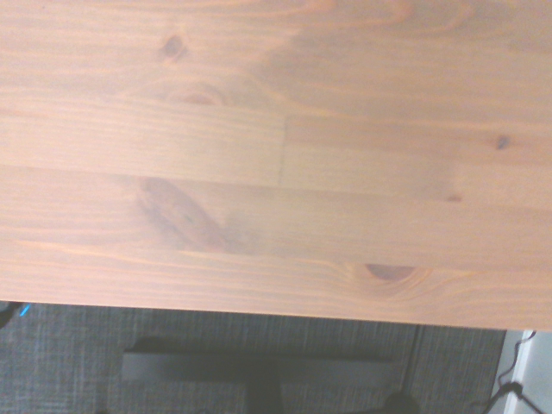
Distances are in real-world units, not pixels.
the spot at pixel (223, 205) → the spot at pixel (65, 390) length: 37 inches
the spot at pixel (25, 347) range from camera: 41 inches
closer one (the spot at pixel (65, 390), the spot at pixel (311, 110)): the spot at pixel (311, 110)
